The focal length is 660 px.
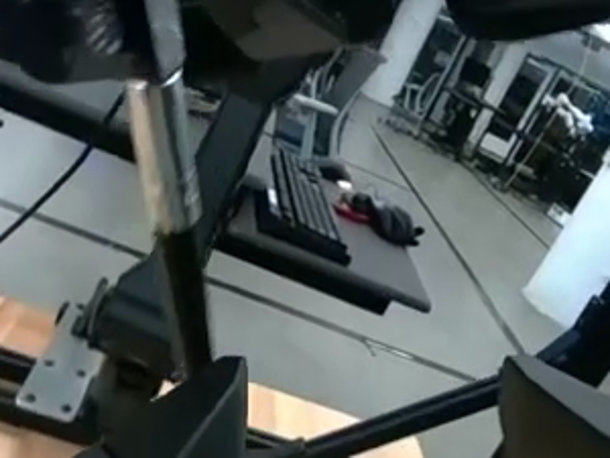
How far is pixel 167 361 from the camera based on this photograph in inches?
21.14

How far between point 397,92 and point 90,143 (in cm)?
455.8

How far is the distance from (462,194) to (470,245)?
0.46 m

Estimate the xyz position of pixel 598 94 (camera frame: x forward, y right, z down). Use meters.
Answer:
(4.966, 2.217, -1.009)

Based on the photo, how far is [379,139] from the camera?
5.28 metres

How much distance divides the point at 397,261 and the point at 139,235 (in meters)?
2.08

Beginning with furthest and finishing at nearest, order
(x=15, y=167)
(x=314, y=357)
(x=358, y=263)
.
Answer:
(x=15, y=167) → (x=314, y=357) → (x=358, y=263)

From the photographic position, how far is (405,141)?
17.713ft

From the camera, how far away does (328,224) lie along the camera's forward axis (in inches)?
43.26

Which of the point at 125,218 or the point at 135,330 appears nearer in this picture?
the point at 135,330

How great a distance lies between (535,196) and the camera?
17.242ft

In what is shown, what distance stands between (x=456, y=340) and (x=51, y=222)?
201.8 centimetres

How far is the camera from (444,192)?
200.29 inches

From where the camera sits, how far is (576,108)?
5.03 m

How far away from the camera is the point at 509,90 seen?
16.833 feet

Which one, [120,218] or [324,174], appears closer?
[324,174]

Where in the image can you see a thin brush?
(165, 200)

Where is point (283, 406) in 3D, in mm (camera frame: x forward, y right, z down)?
(730, -24, 199)
